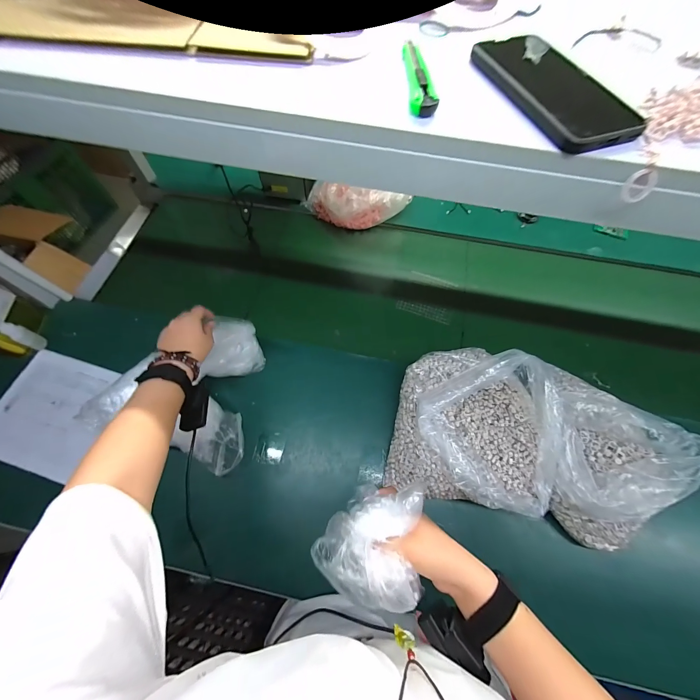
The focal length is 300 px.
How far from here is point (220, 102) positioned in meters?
0.28

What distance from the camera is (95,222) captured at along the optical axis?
1.71 m

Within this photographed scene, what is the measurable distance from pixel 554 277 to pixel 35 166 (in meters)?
2.41

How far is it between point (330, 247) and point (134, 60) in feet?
1.89

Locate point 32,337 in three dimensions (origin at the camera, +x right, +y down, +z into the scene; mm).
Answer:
(-657, -25, 614)

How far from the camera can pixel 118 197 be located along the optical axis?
5.754 feet

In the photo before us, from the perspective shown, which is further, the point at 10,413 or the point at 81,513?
the point at 10,413

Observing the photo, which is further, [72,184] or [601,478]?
[72,184]

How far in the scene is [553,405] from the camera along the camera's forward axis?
474 mm

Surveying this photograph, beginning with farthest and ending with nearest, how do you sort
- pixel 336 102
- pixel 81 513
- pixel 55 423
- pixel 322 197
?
pixel 322 197 → pixel 55 423 → pixel 336 102 → pixel 81 513

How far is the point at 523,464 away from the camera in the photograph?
0.49 meters

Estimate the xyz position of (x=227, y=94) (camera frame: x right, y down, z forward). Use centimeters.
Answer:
(-11.7, -24.5, 28.4)

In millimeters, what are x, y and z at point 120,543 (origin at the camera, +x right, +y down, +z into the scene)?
(-173, 146, 224)

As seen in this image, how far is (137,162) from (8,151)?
1087 millimetres

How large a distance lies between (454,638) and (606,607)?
0.78 meters

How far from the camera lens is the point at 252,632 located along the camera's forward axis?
56.0 centimetres

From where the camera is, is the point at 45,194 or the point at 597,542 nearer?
the point at 597,542

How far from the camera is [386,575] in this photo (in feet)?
0.94

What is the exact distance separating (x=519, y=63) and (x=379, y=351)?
480 millimetres

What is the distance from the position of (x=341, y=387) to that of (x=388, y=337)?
153 millimetres

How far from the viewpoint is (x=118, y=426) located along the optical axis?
1.006ft

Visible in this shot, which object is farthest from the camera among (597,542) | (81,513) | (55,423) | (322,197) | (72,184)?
(72,184)

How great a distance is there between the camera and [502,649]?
27.7 centimetres
